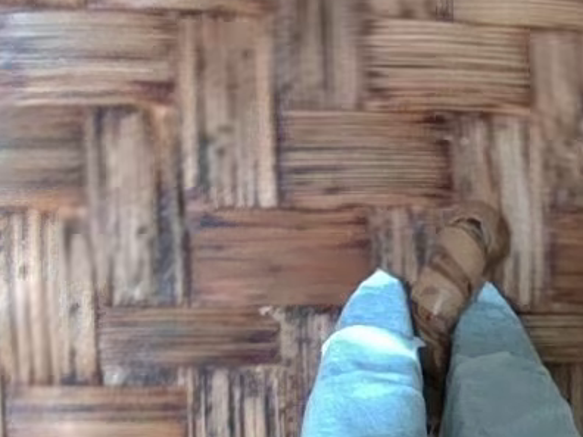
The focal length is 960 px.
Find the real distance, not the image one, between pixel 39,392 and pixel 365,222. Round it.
They're about 5 centimetres apart.
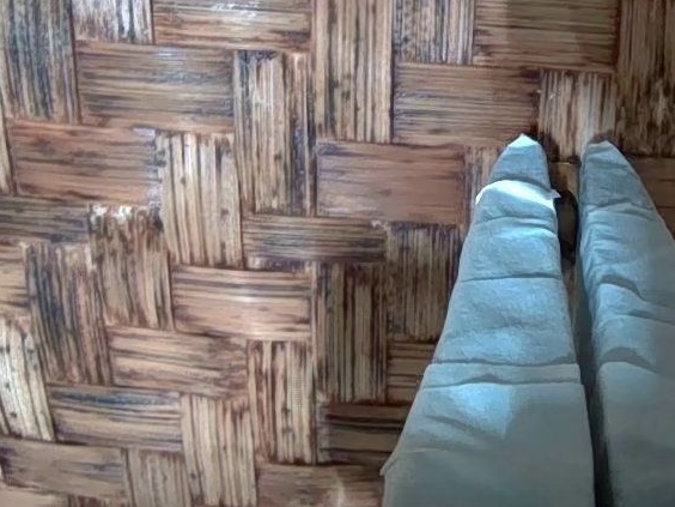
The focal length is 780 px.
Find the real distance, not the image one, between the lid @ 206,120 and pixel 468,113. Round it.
They're about 5 centimetres apart.
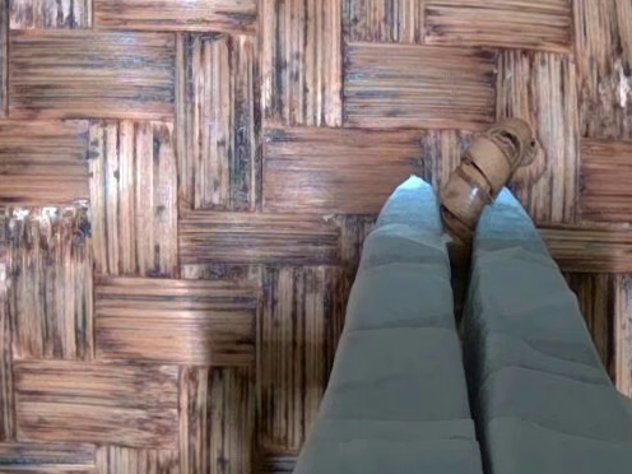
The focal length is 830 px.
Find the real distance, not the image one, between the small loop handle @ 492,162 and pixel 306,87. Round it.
They're about 3 centimetres apart.
